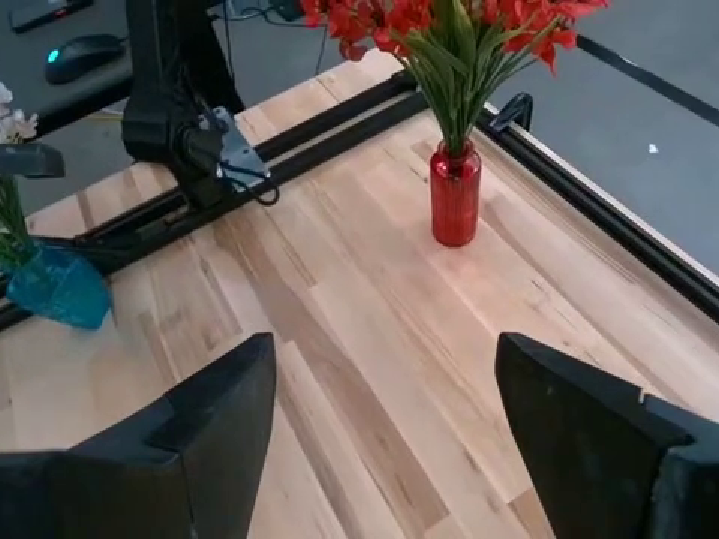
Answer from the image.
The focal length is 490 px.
Compute the real length of the blue vase at (57, 283).
[1] 5.7 centimetres
[2] 11.8 centimetres
Answer: 2
What's the blue vase at (57, 283)'s width?
[1] 0.8 centimetres
[2] 1.8 centimetres
[3] 3.7 centimetres
[4] 7.9 centimetres
Answer: 4
What's the minimum gripper opening that fits around the red vase at (456, 171)?
[1] 4.8 centimetres
[2] 2.6 centimetres
[3] 8.8 centimetres
Answer: 1
the depth at the blue vase at (57, 283)?
[1] 54.0 centimetres
[2] 393.8 centimetres
[3] 203.1 centimetres
[4] 104.7 centimetres
Answer: 1
